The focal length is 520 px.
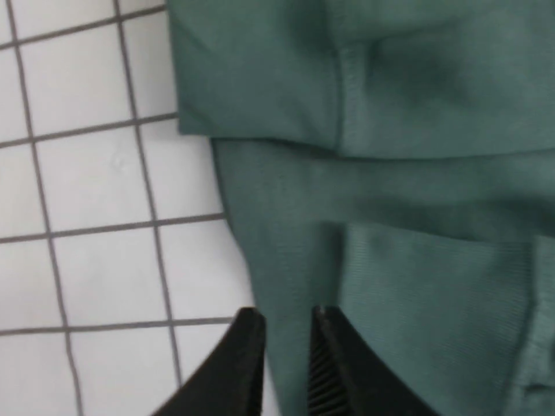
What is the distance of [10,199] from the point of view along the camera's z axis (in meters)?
0.231

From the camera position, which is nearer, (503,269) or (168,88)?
(503,269)

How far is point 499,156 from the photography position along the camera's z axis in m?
0.170

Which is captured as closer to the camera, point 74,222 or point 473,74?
point 473,74

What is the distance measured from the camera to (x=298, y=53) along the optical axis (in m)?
0.177

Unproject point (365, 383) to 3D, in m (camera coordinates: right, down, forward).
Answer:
(0.014, 0.028, 0.082)

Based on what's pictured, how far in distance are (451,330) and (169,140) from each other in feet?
0.415

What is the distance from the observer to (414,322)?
0.180 m

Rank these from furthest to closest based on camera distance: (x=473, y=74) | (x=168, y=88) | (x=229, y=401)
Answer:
(x=168, y=88) → (x=473, y=74) → (x=229, y=401)

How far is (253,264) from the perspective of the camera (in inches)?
7.65

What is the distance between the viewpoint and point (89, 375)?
0.225 m

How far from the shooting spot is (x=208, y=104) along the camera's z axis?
0.184 meters

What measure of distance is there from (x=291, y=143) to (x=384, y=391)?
0.390 feet

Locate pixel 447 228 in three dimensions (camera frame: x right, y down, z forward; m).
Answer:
(0.058, 0.007, 0.177)

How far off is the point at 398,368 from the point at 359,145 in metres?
0.079

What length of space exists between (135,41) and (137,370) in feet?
0.442

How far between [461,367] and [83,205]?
0.527 feet

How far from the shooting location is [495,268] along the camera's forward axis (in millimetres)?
172

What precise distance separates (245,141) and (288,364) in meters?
0.085

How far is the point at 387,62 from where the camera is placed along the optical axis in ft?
0.562

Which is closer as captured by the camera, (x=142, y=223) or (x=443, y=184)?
(x=443, y=184)

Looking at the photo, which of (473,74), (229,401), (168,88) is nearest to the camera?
(229,401)

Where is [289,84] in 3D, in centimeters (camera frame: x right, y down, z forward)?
(0.4, -4.2, 17.8)
